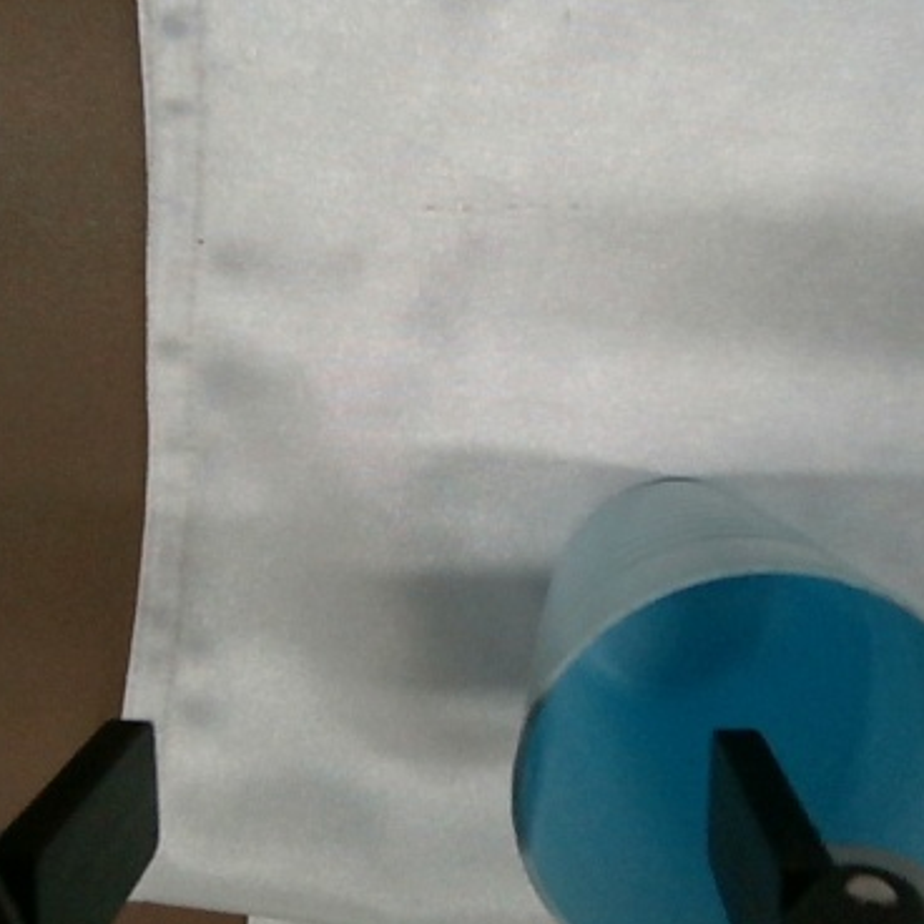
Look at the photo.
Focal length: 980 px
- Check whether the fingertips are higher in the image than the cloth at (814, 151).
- nope
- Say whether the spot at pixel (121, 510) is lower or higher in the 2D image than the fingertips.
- higher
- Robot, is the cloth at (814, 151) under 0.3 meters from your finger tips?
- yep
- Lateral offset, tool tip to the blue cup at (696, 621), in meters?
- right by 0.057 meters
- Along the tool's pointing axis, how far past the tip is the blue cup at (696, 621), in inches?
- 2.4 inches
